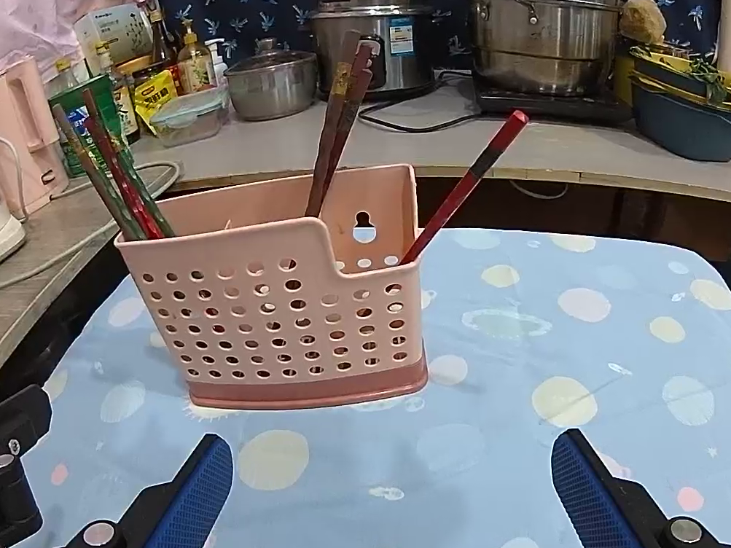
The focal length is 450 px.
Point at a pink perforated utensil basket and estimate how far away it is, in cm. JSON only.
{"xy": [275, 308], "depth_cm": 26.3}
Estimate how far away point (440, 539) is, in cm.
23.5
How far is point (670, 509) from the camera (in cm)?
22.4
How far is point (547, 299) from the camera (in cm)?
38.6
